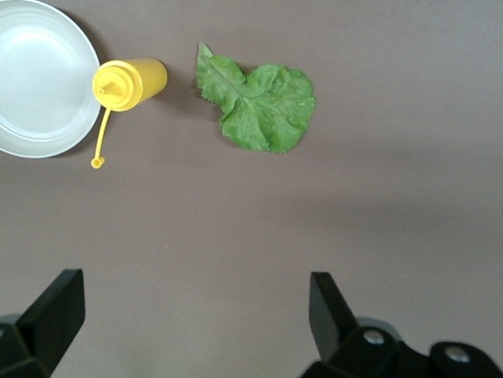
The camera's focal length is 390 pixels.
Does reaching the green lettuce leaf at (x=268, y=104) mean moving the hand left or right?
right
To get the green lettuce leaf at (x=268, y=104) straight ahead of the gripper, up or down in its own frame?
up
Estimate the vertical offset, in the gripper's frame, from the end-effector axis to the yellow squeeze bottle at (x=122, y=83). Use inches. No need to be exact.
up by 4
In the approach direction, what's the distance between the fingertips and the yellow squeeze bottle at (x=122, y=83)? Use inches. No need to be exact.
8
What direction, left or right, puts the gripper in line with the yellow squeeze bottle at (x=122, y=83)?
left
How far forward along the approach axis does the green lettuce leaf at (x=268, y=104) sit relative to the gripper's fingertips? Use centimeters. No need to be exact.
33
